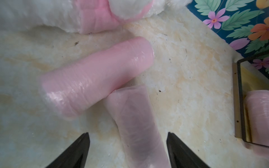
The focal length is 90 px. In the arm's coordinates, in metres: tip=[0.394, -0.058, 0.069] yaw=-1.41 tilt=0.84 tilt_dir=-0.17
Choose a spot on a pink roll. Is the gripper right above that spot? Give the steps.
Pink roll: pixel (138, 123)
Going straight down, the gripper lands at: (126, 135)
Error right in the picture ≈ 0.012 m
Error up in the picture ≈ 0.012 m
Picture right, in the arm's axes = (cos(yaw), sin(yaw)) = (cos(-1.41), sin(-1.41)) = (0.160, -0.987)
Picture up, in the arm's axes = (-sin(yaw), cos(yaw)) = (0.987, 0.160)
Move = error right · picture right + error up · picture up = 0.012 · (0.160, -0.987) + 0.012 · (0.987, 0.160) = (0.014, -0.010) m
Goal = tip + move = (0.394, -0.058) + (0.014, -0.010) = (0.408, -0.068) m
Length of the move = √(0.014² + (-0.010)²) = 0.017 m
Lined up (within 0.02 m)? 0.017 < 0.02, so yes
